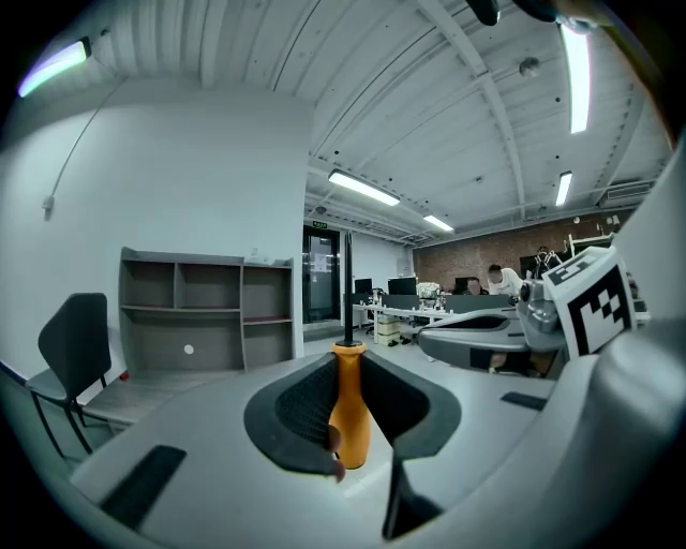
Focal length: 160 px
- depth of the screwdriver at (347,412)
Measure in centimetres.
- About 9 cm
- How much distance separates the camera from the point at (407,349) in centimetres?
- About 273 cm
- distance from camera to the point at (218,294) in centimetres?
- About 71 cm
